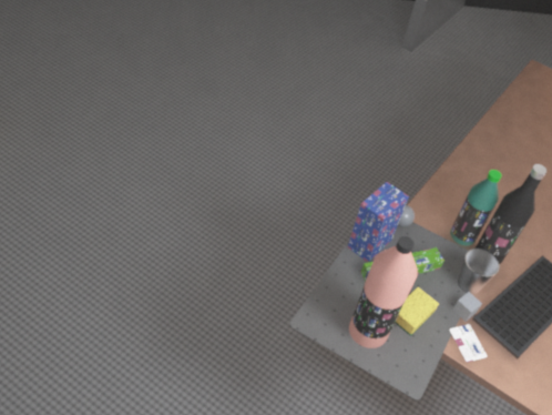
Input: Is the gap between the camera and the card at (x=468, y=343) smaller than 2.3 m?
Output: yep
Input: Quick one: depth of the cup at (x=480, y=265) in m?
Output: I'd estimate 1.46 m.
Input: how far away is the sponge at (x=416, y=311) from the camera in this shot
Use m.
Output: It's about 1.36 m away.
Input: What's the distance from my viewpoint to the bottle at (x=476, y=210) in m?
Output: I'd estimate 1.47 m.
